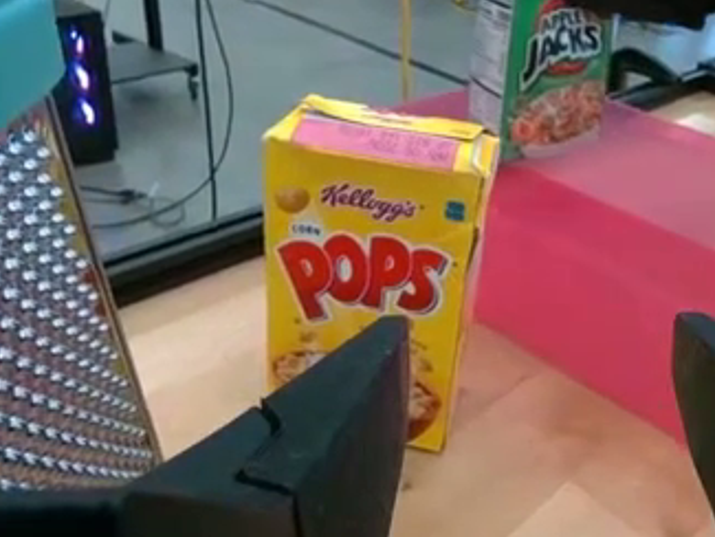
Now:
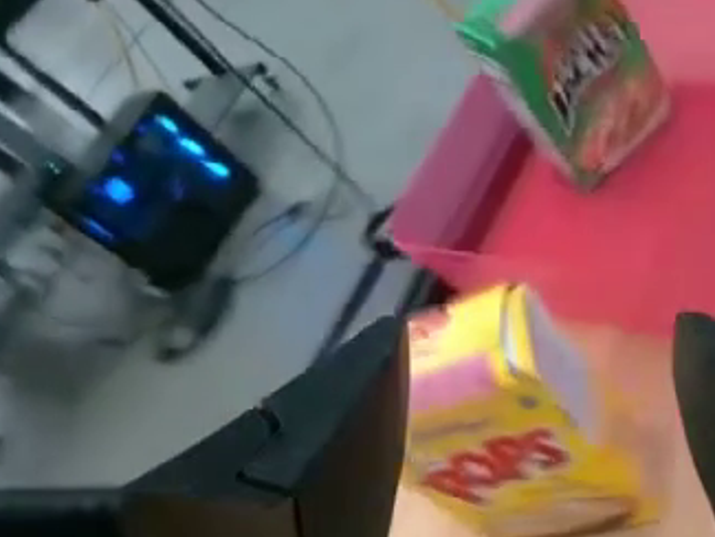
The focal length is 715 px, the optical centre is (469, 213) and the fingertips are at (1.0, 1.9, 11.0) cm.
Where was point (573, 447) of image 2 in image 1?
[446, 294]
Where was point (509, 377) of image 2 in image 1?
[465, 167]
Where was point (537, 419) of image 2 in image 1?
[445, 237]
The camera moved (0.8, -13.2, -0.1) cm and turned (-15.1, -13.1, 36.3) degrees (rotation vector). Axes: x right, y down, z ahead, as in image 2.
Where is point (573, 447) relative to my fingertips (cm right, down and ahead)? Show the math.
In image 1: (446, 294)
Lens distortion: small
Corrected for the turn = (446, 294) rotated by (15.1, 13.1, -36.3) degrees = (597, 62)
Disparity in y = 62 - 447 = -385 px
Pixels from centre = 62 - 213 = -151 px
Depth = (focal length * move down - pixels from centre * move ahead) / disparity = (715 * (-13.2) - (-151) * (-0.1)) / (-385) = (-9438 - 15.1) / (-385) = -9453.1 / (-385) = 24.6 cm
Right of the camera = (x - centre x) * depth / focal length = (573 - 469) * 24.6 / 715 = 3.6 cm
Down from the camera = (y - centre y) * depth / focal length = (447 - 213) * 24.6 / 715 = 8.1 cm
From the fingertips = (right, down, depth) - fingertips = (3.6, 8.1, 24.6) - (1.0, 1.9, 11.0) = (2.6, 6.2, 13.6) cm
Between the fingers? no
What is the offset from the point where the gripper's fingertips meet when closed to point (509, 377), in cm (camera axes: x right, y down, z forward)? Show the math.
In image 1: (465, 167)
Lens distortion: small
Corrected for the turn = (465, 167) rotated by (15.1, 13.1, -36.3) degrees = (535, -61)
Disparity in y = -61 - 377 = -438 px
Pixels from centre = -61 - 213 = -274 px
Depth = (focal length * move down - pixels from centre * move ahead) / disparity = (715 * (-13.2) - (-274) * (-0.1)) / (-438) = (-9438 - 27.4) / (-438) = -9465.4 / (-438) = 21.6 cm
Right of the camera = (x - centre x) * depth / focal length = (509 - 469) * 21.6 / 715 = 1.2 cm
Down from the camera = (y - centre y) * depth / focal length = (377 - 213) * 21.6 / 715 = 5.0 cm
From the fingertips = (right, down, depth) - fingertips = (1.2, 5.0, 21.6) - (1.0, 1.9, 11.0) = (0.2, 3.1, 10.6) cm
Between the fingers? no
